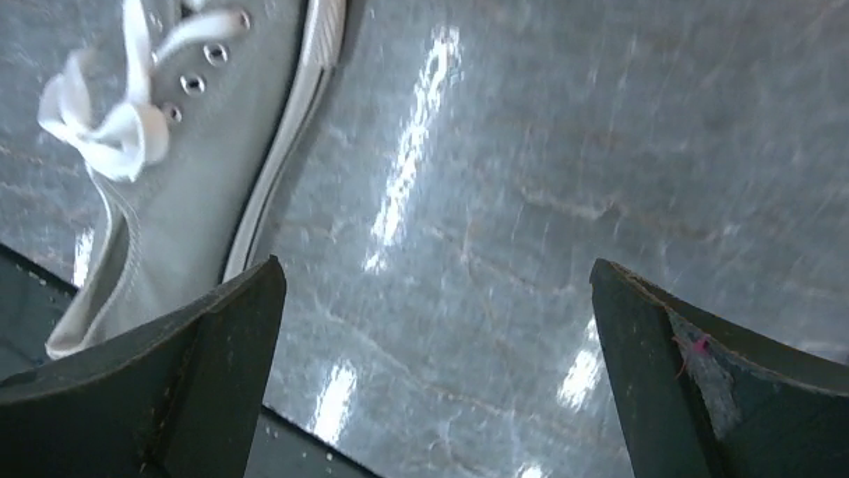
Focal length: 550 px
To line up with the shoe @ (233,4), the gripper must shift left.
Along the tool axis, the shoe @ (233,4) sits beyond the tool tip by 0.12 m.
